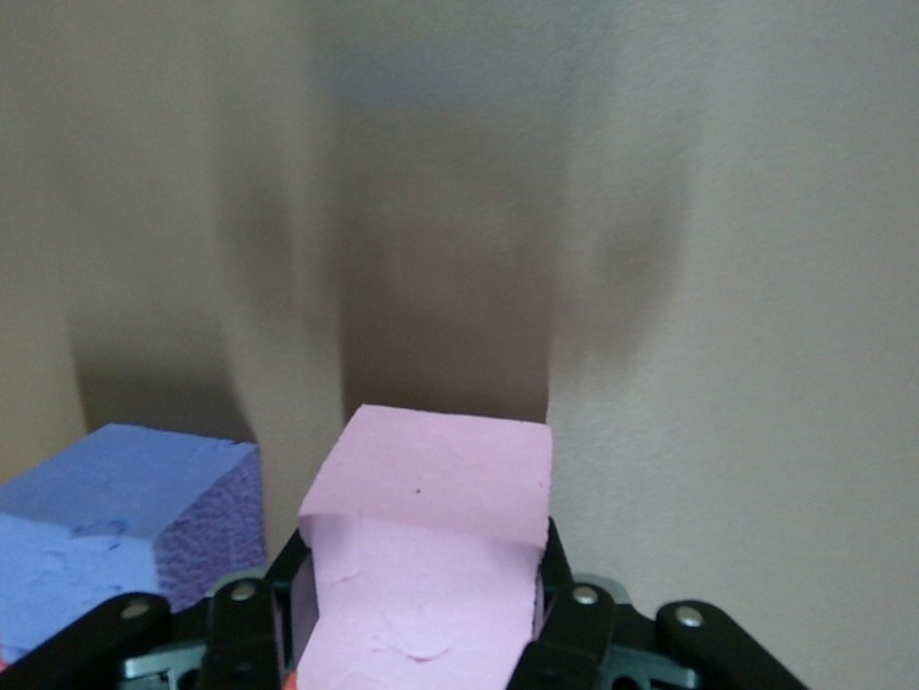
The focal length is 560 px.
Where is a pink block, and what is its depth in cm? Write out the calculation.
Position in the image: (425, 509)
Edge pixels: (310, 545), (541, 558)
Size in the image = √((541 - 310)² + (558 - 545)²) = 231 px
Physical size ≈ 5.4 cm
Distance from the camera = focal length × physical size / size in the image = 560 × 5.4 / 231 = 13.1 cm
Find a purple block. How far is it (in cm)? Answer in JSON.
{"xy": [138, 509], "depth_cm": 16.7}
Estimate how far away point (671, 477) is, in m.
0.191
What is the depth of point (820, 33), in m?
0.147
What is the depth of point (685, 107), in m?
0.157
